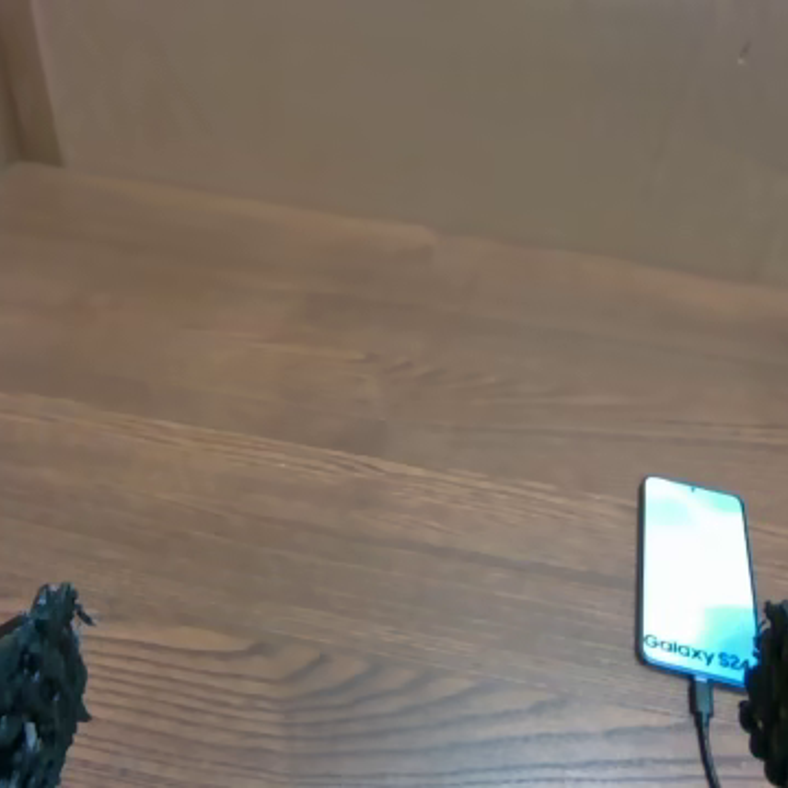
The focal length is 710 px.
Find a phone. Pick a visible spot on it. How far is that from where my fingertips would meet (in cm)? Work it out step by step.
Where the fingertips would meet: at (419, 646), depth ≈ 9.5 cm
Phone: at (694, 539), depth ≈ 50.1 cm
Ahead = object depth − fingertip depth = 50.1 − 9.5 = 40.6 cm
Right of the fingertips ≈ 19.0 cm
Down from the fingertips ≈ 6.8 cm
Total distance = √(ahead² + right² + down²) = √(40.6² + 19.0² + 6.8²) = 45.3 cm
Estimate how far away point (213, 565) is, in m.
0.451
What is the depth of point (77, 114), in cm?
79.5
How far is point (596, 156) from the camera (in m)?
0.750
